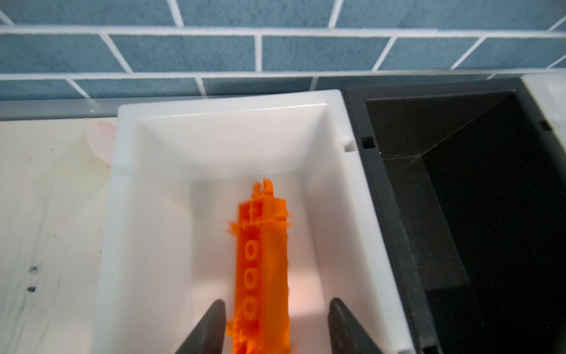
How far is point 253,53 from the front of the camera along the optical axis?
18.4cm

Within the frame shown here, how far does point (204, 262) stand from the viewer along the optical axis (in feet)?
0.501

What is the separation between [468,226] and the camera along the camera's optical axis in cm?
15.6

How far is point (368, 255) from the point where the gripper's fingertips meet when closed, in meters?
0.048

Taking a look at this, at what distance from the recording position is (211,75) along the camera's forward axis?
20.3 centimetres

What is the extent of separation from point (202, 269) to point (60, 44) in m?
0.211

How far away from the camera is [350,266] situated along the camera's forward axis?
0.336 feet

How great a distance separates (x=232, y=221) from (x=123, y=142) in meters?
0.088

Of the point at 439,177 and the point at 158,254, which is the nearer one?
the point at 158,254

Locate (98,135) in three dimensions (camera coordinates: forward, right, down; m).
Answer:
(0.182, -0.164, -0.047)

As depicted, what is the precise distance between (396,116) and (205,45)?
0.544ft

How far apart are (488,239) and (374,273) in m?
0.126

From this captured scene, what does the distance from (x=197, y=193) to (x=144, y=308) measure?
0.089m

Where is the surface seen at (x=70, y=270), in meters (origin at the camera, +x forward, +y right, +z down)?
(0.148, -0.154, 0.056)

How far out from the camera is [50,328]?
0.136 m

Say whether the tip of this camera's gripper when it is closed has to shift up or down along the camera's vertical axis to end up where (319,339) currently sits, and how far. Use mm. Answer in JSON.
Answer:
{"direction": "down", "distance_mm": 50}

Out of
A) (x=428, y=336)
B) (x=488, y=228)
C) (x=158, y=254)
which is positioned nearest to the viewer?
(x=428, y=336)

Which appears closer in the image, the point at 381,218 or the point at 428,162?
the point at 381,218

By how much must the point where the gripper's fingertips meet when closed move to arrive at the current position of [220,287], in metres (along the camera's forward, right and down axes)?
(0.053, -0.042, 0.018)

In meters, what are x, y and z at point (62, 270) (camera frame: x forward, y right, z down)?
(0.148, -0.160, 0.056)

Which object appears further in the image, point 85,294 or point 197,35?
point 197,35

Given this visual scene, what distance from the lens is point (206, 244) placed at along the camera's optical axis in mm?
156

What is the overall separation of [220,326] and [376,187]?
91 mm

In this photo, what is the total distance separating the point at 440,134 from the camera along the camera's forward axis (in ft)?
0.516

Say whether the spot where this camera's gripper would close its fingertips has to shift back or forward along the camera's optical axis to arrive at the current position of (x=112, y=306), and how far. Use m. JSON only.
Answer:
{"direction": "back", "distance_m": 0.019}

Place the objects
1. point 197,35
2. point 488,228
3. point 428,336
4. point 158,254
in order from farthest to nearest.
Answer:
point 197,35
point 488,228
point 158,254
point 428,336

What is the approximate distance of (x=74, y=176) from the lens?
6.66 inches
